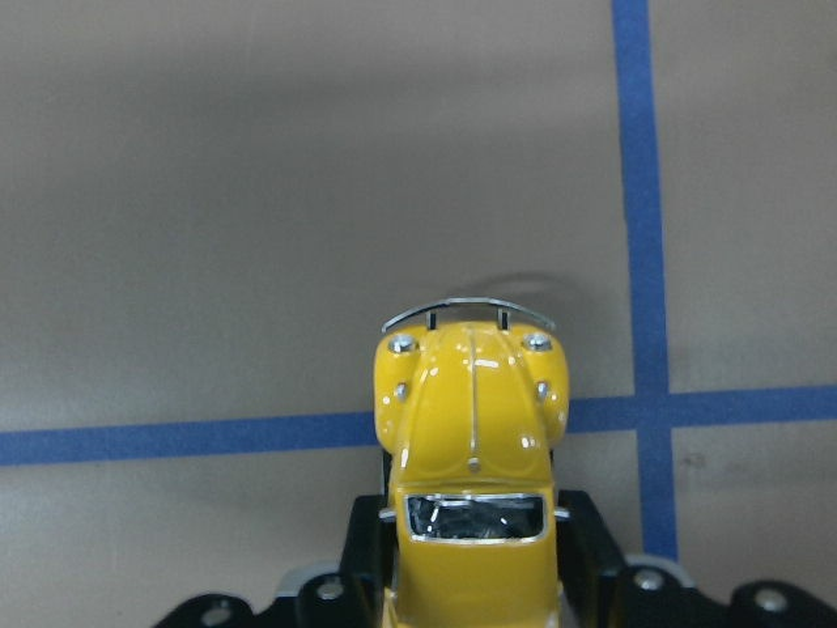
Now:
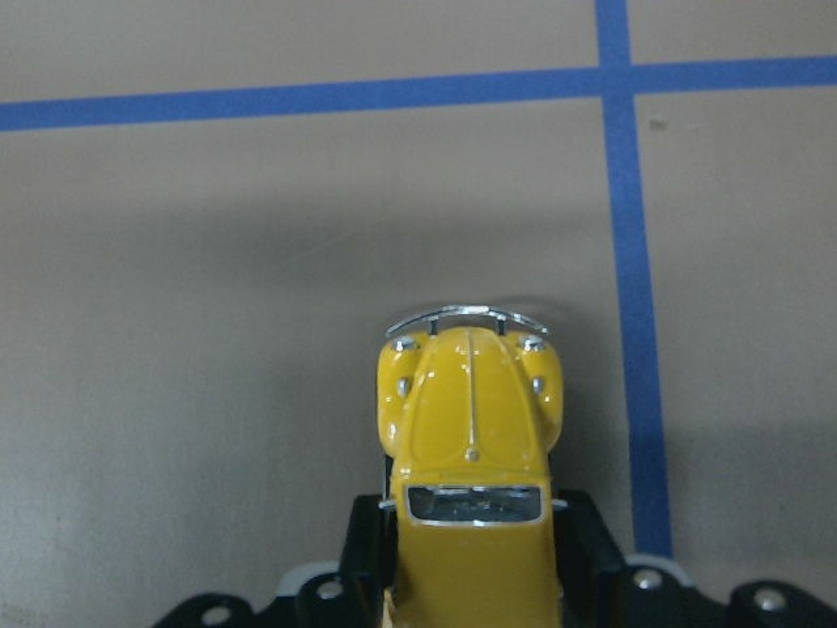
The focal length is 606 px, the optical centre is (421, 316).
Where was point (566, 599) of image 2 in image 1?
on the gripper
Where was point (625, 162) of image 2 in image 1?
[662, 507]
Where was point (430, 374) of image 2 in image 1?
moved
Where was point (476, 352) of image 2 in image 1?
moved
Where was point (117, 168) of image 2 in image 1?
[94, 520]
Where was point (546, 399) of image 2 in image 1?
moved
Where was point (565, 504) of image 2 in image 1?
on the gripper
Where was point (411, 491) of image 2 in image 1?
moved
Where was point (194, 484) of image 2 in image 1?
out of view
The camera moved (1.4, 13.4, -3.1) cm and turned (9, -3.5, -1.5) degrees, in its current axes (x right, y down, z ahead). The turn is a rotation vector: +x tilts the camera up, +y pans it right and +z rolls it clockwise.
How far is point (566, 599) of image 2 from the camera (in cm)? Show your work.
In image 1: it moves with the camera, so can't triangulate
Estimated depth ≈ 14.5 cm
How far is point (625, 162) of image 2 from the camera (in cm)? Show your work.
In image 1: (662, 507)
Lens distortion: small
Corrected for the turn = (662, 507) rotated by (-9, 3.5, 1.5) degrees = (717, 633)
Disparity in y = 633 - 162 = 471 px
Pixels from centre = 633 - 316 = 317 px
Depth = (focal length * move down - pixels from centre * move ahead) / disparity = (606 * 13.4 - 317 * (-3.1)) / 471 = (8120.4 - (-982.7)) / 471 = 9103.1 / 471 = 19.3 cm
